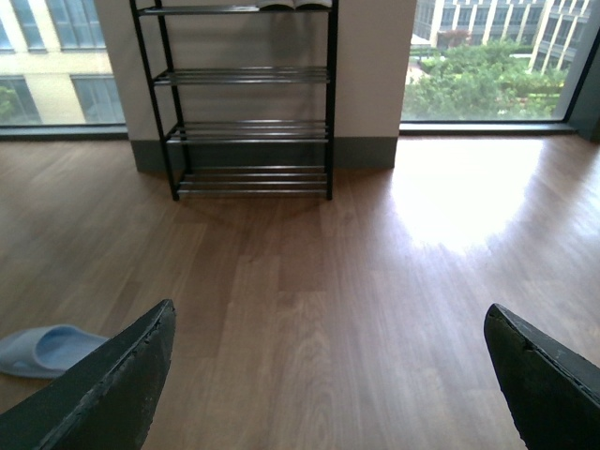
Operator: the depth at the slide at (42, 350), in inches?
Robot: 26.3 in
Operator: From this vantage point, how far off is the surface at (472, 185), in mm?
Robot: 1311 mm
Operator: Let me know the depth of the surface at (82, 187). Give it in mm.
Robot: 1311 mm
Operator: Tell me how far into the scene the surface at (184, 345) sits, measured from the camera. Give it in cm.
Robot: 72.6 cm
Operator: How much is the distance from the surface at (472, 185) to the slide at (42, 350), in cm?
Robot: 130.7 cm
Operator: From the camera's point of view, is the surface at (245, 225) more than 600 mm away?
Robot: Yes
